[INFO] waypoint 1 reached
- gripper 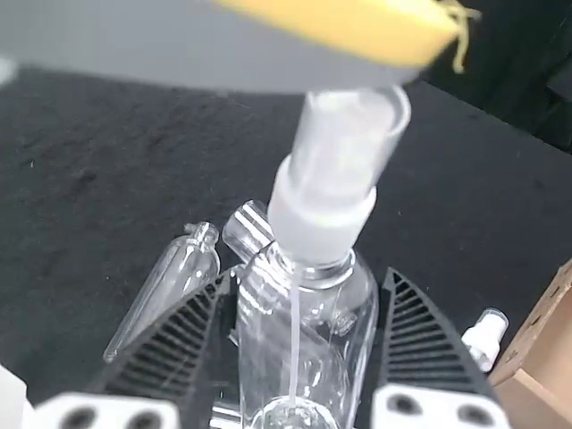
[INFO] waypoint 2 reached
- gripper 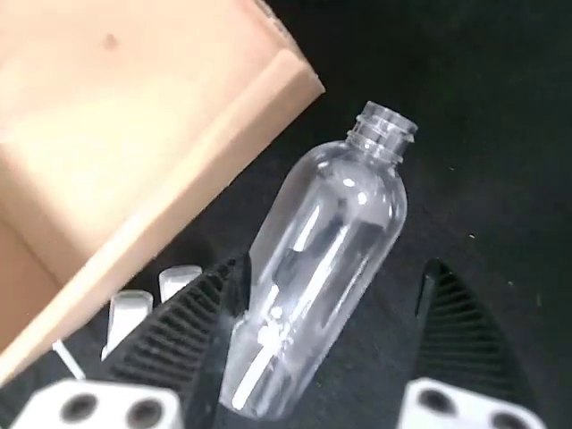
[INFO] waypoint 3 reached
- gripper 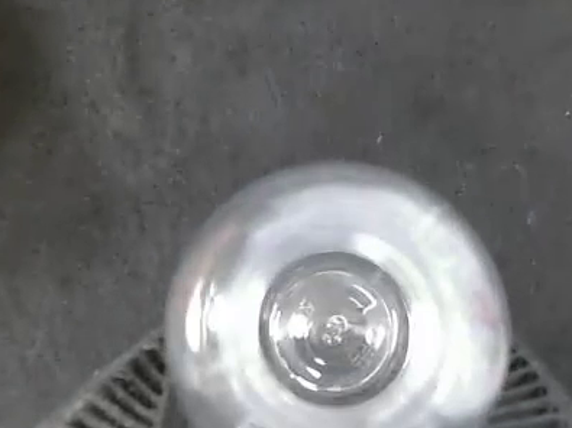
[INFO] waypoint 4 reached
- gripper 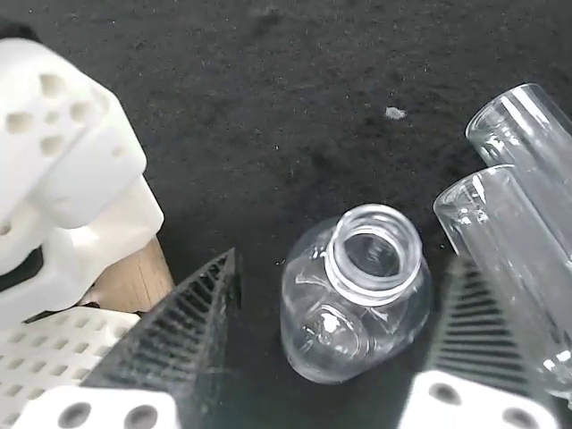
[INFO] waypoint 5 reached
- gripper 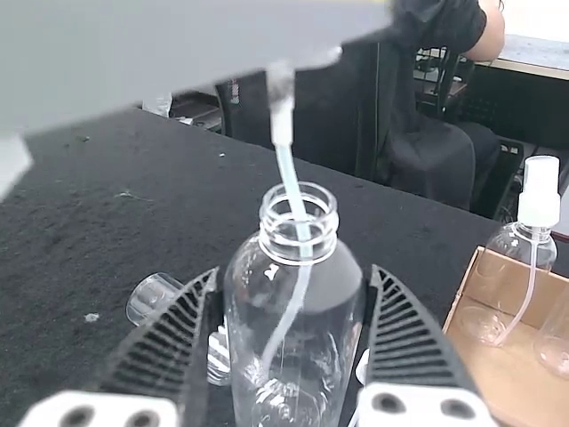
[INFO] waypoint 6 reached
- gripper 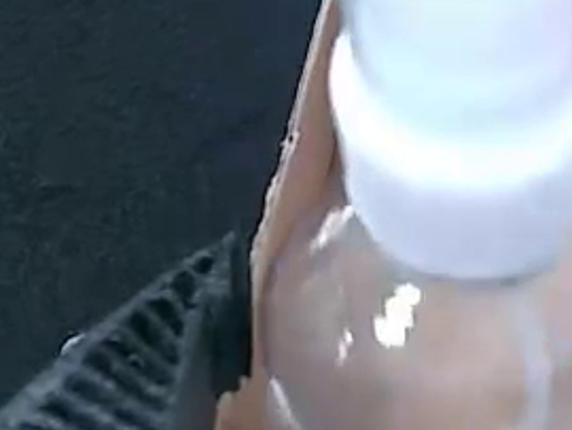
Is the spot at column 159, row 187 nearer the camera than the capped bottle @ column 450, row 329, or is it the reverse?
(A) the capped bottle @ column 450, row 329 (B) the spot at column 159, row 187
A
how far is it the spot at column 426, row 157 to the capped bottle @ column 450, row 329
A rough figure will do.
3 centimeters
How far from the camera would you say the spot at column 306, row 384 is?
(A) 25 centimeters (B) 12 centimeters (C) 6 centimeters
B
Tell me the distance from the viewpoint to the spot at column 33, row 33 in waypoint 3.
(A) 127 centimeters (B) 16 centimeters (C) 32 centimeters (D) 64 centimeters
B
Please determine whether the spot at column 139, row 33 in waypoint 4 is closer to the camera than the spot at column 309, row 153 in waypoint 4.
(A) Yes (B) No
B
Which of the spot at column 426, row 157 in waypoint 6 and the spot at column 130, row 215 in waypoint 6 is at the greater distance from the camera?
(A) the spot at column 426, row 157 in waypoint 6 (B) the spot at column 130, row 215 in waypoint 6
B
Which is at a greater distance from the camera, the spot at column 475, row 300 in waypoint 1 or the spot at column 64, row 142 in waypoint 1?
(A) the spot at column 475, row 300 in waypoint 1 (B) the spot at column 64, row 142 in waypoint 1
B
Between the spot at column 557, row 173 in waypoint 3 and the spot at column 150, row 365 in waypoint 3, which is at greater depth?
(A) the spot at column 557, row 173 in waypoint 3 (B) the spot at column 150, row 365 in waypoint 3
A
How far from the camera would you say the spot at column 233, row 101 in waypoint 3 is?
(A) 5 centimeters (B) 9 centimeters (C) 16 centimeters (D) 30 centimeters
C
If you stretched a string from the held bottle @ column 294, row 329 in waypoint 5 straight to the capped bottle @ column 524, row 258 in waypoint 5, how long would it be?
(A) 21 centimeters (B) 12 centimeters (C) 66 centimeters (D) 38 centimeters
A
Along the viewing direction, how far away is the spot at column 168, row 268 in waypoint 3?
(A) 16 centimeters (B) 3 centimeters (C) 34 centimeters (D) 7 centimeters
A
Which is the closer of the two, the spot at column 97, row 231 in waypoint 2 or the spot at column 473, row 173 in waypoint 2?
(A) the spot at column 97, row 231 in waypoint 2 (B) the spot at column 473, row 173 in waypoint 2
B
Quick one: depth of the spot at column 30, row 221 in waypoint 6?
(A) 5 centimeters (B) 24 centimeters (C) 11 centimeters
B
